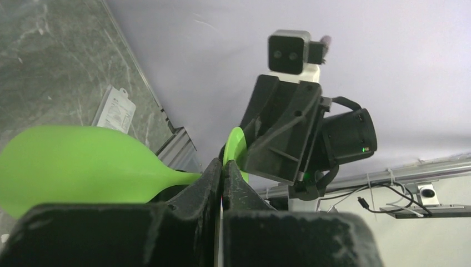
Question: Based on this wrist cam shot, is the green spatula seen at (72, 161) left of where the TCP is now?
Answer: Yep

